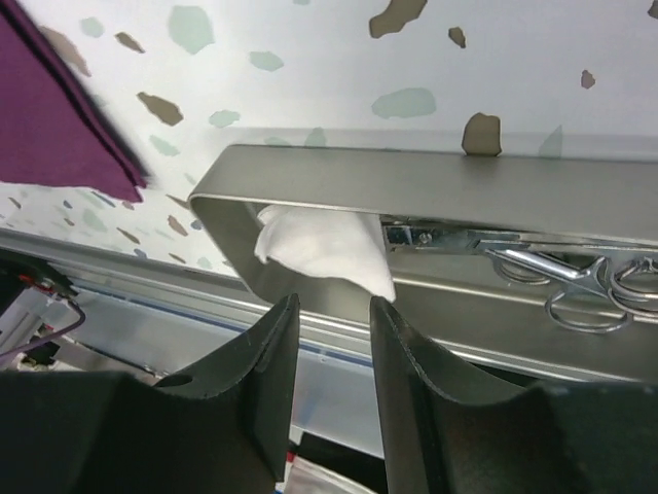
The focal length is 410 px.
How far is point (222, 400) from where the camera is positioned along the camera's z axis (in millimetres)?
50

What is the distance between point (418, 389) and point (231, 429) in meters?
0.029

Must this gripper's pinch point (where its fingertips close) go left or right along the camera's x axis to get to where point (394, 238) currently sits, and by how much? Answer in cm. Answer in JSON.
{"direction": "right", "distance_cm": 2.6}

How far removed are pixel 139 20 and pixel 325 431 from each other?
70.4cm

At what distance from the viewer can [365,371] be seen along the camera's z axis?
0.353 m

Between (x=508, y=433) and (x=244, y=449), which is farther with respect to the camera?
(x=244, y=449)

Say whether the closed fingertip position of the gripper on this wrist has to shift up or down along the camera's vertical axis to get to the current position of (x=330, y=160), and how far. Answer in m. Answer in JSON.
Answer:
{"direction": "up", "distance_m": 0.052}

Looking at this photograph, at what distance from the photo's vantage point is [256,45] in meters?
0.128

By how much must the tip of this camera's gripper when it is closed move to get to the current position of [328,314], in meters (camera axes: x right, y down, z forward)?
(-0.003, 0.014, 0.062)

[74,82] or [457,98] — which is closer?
[457,98]

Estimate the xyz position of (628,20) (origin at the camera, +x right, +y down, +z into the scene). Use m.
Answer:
(0.065, -0.052, 0.089)

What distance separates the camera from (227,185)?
152 millimetres

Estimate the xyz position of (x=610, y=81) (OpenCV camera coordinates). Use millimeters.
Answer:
(69, -43, 101)

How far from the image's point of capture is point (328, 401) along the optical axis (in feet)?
1.677

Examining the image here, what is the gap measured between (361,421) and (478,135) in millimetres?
495

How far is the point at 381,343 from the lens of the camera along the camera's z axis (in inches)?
4.14

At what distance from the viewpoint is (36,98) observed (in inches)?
7.33

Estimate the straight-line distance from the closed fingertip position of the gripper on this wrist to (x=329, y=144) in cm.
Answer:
5.9

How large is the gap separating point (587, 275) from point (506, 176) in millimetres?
63

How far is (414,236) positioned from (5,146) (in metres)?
0.244

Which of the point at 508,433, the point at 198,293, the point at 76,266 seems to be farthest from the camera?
the point at 76,266

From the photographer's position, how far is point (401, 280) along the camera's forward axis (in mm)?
212

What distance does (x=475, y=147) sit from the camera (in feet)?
0.431

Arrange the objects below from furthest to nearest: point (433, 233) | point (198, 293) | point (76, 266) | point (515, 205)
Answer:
point (76, 266) > point (198, 293) > point (433, 233) > point (515, 205)

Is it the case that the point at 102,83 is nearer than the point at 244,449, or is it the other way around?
the point at 244,449

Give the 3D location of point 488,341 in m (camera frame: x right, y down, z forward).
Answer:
(0.069, 0.040, 0.184)

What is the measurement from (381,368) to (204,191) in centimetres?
9.5
